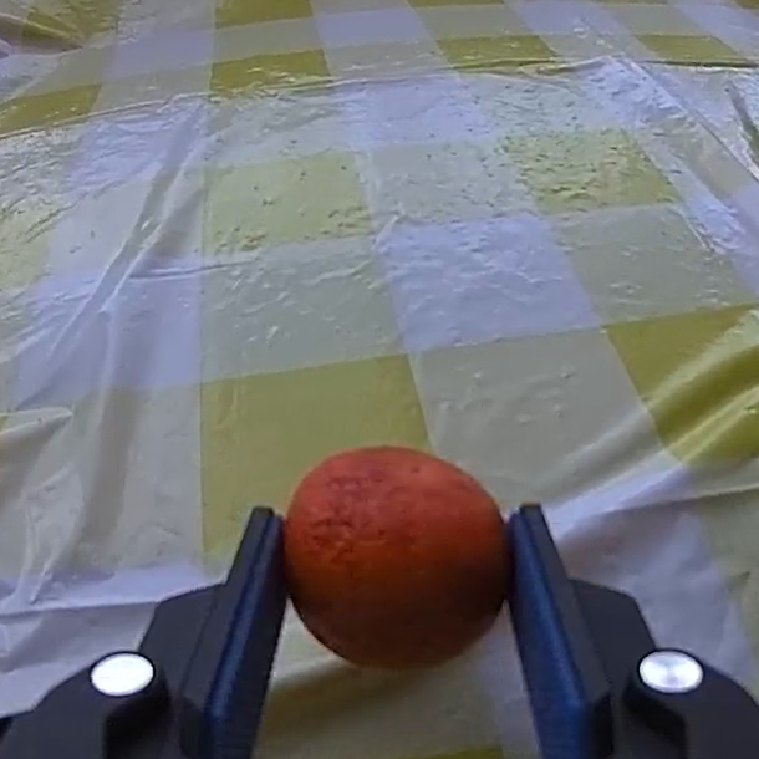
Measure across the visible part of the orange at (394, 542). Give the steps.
Physical size ≈ 3.4 cm
Edge pixels: (385, 445), (407, 668)
Size in pixels = √((407 - 385)² + (668 - 445)²) = 224 px
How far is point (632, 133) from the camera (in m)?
0.298
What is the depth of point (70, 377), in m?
0.202
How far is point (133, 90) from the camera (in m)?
0.340
